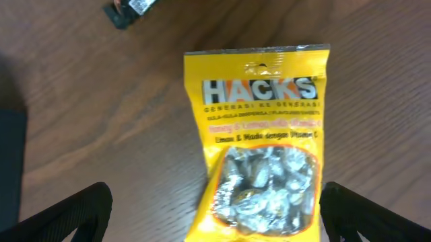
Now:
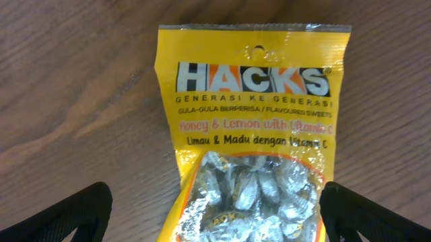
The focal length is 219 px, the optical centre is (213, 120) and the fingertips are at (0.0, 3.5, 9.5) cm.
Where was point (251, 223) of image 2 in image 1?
[266, 196]
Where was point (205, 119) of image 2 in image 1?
[229, 123]
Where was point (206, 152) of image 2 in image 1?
[228, 147]
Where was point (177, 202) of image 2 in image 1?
[209, 186]
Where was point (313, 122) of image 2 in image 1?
[306, 119]
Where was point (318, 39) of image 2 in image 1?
[306, 56]
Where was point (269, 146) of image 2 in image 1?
[276, 140]
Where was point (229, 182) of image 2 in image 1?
[246, 168]
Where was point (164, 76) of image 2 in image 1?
[193, 93]
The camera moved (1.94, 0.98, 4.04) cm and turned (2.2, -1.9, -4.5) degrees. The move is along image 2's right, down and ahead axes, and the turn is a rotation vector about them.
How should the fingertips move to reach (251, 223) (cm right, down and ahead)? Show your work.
In image 1: (266, 196)
Lens distortion: small
Without the rotation = (266, 196) rotated by (-2.2, 1.9, 4.5) degrees = (268, 211)
Parallax in x = 268 - 251 = 17 px
Pixels from centre = 268 - 213 = 55 px
Depth = (focal length * move right - pixels from centre * move ahead) / parallax = (219 * 1.94 - 55 * 4.04) / 17 = (424.86 - 222.2) / 17 = 202.66 / 17 = 11.9 cm
Right of the camera = (x - centre x) * depth / focal length = (251 - 213) * 11.9 / 219 = 2.1 cm
Down from the camera = (y - centre y) * depth / focal length = (223 - 120) * 11.9 / 219 = 5.6 cm
Offset = (right, down, depth) - fingertips = (2.1, 5.6, 11.9) - (0.0, 3.5, 9.5) = (2.1, 2.1, 2.4) cm
Between the fingers? no
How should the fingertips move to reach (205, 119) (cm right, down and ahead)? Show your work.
In image 1: (229, 123)
Lens distortion: small
Without the rotation = (229, 123) rotated by (-2.2, 1.9, 4.5) degrees = (236, 133)
Parallax in x = 236 - 205 = 31 px
Pixels from centre = 236 - 213 = 23 px
Depth = (focal length * move right - pixels from centre * move ahead) / parallax = (219 * 1.94 - 23 * 4.04) / 31 = (424.86 - 92.92) / 31 = 331.94 / 31 = 10.7 cm
Right of the camera = (x - centre x) * depth / focal length = (205 - 213) * 10.7 / 219 = -0.4 cm
Down from the camera = (y - centre y) * depth / focal length = (119 - 120) * 10.7 / 219 = 0.0 cm
Offset = (right, down, depth) - fingertips = (-0.4, 0.0, 10.7) - (0.0, 3.5, 9.5) = (-0.4, -3.5, 1.2) cm
Between the fingers? no
